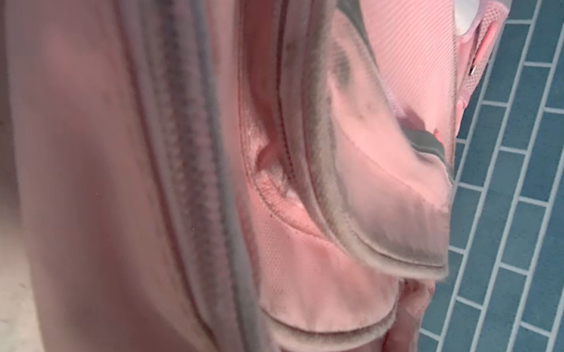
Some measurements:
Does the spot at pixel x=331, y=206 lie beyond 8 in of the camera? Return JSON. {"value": false}
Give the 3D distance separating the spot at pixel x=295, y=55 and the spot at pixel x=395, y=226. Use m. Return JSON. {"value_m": 0.079}
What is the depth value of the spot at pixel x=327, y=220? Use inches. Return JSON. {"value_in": 4.3}
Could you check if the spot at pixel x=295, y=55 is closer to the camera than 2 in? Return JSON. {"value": false}
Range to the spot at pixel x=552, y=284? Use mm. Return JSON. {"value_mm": 535}
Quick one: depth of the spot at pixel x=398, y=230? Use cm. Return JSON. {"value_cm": 14.4}
